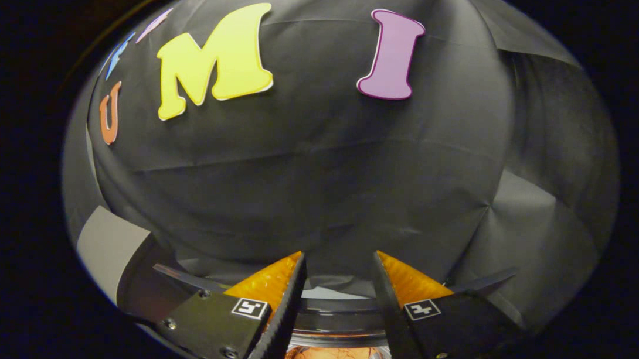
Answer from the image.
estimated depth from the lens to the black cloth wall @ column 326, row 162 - 46.5 centimeters.
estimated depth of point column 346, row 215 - 55.9 centimeters.
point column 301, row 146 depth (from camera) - 44.0 centimeters.
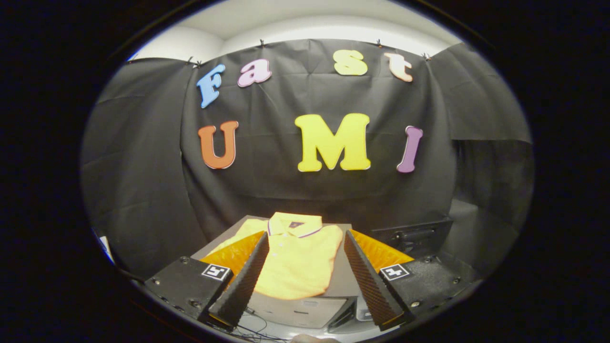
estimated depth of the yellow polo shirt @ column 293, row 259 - 26.3 centimeters.
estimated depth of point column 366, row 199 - 76.7 centimeters.
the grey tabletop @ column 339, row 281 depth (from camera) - 20.8 centimeters.
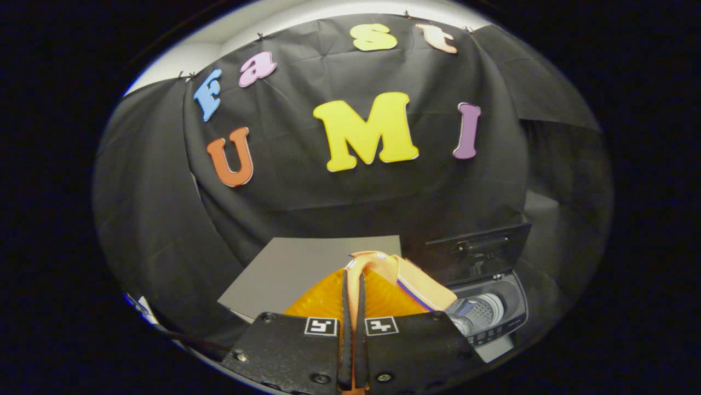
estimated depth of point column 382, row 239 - 42.1 centimeters.
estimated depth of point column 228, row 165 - 66.7 centimeters.
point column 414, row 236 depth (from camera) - 81.2 centimeters.
